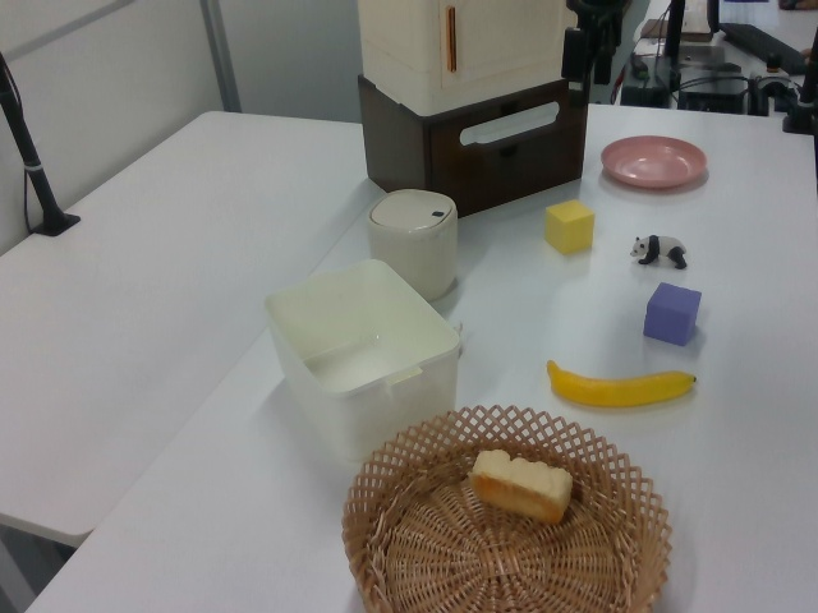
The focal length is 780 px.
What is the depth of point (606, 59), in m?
1.055
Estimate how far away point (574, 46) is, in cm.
95.2
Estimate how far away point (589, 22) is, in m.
0.958
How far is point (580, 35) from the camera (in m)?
0.941
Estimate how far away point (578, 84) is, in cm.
98.9
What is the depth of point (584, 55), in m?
0.954
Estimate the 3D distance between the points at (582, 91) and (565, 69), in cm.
4.2
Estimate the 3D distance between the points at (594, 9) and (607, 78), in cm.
13.8
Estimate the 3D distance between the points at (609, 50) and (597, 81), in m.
0.048
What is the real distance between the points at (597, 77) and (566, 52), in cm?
13.3
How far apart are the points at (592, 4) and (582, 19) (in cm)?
2.2
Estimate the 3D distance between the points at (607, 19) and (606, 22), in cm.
0.6
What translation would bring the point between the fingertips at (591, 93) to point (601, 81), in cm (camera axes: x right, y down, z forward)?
2.1, -2.5, 2.8
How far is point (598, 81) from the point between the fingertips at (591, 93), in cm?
4.3
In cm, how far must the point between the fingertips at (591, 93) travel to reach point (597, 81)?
4.3
